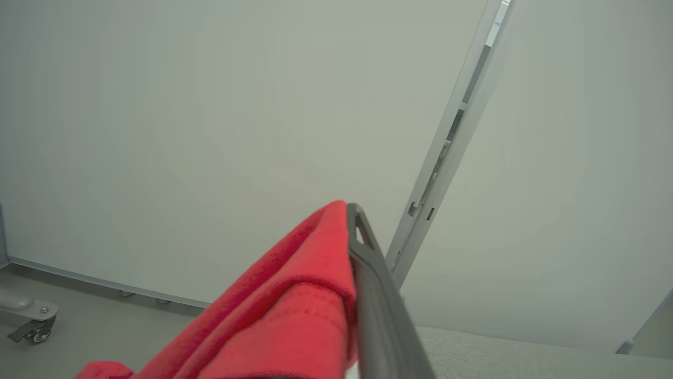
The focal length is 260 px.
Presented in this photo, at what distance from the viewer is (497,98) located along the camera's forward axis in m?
0.583

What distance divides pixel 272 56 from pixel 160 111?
265 millimetres

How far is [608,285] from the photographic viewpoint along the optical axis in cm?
76.7

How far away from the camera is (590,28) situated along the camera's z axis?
54.5 cm

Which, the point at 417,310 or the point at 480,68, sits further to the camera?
the point at 417,310

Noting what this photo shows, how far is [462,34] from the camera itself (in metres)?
0.537

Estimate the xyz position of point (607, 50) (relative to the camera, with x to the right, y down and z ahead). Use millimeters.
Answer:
(637, -324, 563)

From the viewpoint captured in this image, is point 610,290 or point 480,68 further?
point 610,290

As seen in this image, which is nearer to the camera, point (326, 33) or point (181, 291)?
point (326, 33)

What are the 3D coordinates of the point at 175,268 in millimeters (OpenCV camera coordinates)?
(-409, 204, 647)

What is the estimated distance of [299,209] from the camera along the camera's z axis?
627mm

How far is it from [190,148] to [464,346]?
658 millimetres

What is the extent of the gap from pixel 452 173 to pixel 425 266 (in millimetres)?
264

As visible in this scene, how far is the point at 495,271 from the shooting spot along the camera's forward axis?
0.720 m

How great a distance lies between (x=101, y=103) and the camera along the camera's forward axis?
0.519 metres

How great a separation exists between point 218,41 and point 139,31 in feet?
0.509

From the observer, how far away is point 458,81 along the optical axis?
22.43 inches

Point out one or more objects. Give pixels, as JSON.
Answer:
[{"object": "red garment", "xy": [295, 311]}]
